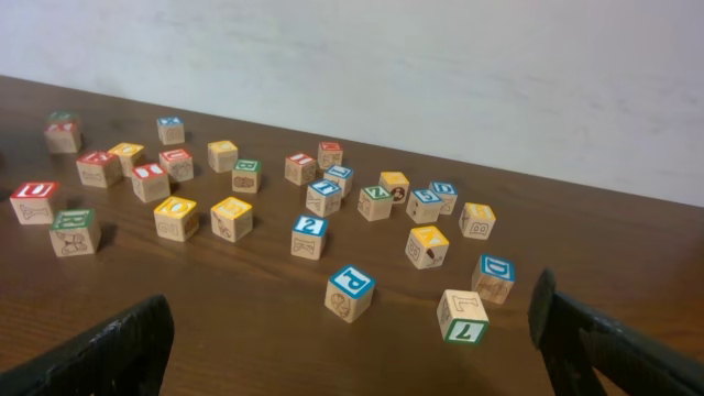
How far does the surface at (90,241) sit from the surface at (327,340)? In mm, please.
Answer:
228 mm or so.
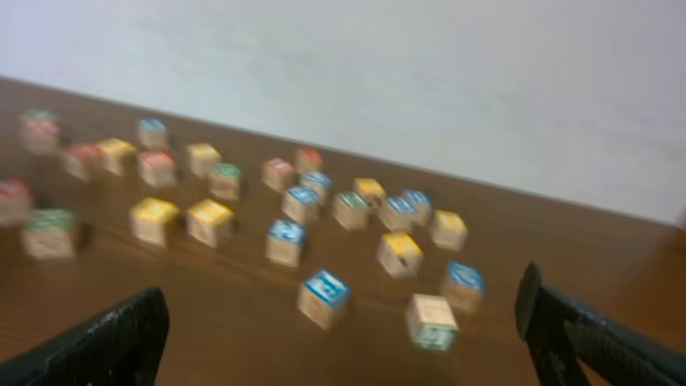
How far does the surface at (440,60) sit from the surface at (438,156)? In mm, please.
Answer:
161 mm or so.
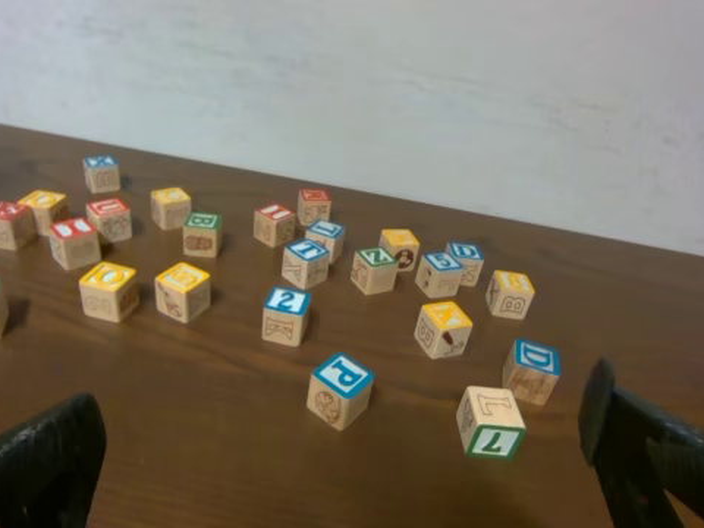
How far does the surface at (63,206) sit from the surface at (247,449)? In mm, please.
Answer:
307 mm or so.
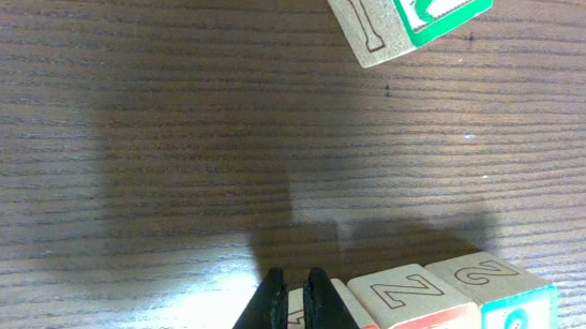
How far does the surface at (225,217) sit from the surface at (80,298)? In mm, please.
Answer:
49 mm or so.
